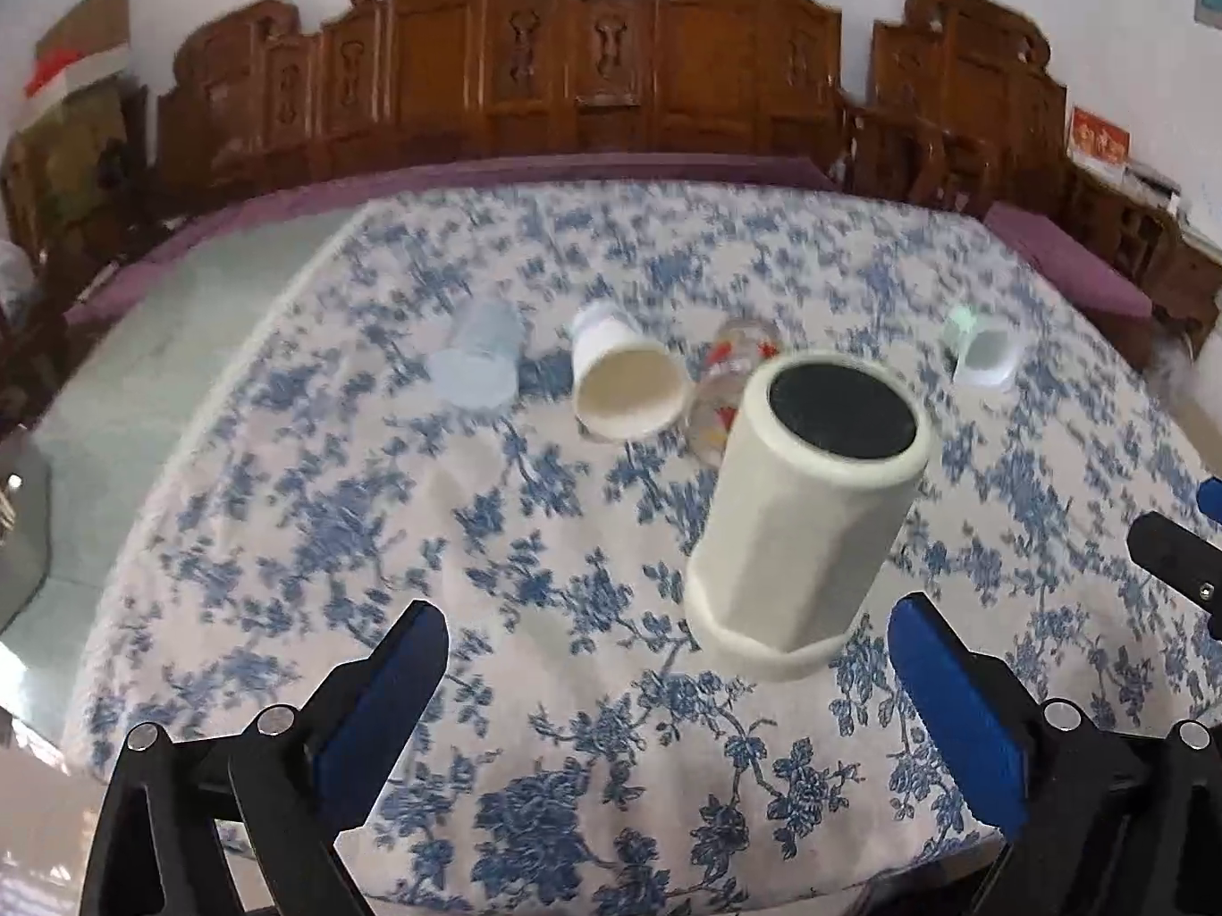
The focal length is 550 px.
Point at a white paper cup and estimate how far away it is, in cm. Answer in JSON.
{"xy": [633, 386], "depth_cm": 33.6}
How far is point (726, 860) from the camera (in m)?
0.18
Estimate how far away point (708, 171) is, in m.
1.15
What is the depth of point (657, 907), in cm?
16.5
